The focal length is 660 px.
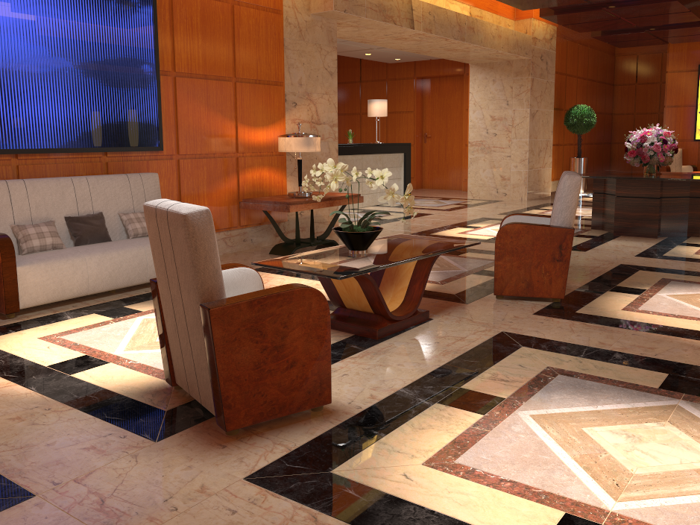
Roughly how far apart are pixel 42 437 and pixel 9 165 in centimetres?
315

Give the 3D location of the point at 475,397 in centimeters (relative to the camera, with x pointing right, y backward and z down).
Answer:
(60, -319, 64)

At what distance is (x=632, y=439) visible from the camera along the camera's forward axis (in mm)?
2739

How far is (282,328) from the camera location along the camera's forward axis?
2.81 m

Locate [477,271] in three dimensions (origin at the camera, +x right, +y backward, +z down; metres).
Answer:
(1.19, -6.14, 0.09)

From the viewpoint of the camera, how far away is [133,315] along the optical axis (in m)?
4.73

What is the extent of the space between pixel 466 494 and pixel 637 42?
569 inches

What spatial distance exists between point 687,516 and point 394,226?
7303mm

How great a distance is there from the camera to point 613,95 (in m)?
18.2

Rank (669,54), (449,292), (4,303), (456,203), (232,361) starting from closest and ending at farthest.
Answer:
(232,361)
(4,303)
(449,292)
(456,203)
(669,54)

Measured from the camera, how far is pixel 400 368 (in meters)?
3.59

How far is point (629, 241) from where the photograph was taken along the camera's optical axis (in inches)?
307

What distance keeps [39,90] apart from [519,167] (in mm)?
9716

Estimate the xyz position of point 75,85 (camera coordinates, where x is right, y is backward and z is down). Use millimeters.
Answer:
(-2306, -5506, -1488)

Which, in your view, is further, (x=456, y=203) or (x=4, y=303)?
(x=456, y=203)

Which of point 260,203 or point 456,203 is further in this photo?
point 456,203

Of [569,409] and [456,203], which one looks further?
[456,203]

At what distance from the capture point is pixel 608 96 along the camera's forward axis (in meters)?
17.8

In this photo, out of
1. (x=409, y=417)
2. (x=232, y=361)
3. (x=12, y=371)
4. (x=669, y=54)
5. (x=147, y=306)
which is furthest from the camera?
(x=669, y=54)

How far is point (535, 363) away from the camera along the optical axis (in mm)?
3654

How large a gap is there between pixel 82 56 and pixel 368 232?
3.15m

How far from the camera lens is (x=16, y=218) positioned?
4992 millimetres

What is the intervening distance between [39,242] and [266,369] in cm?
299
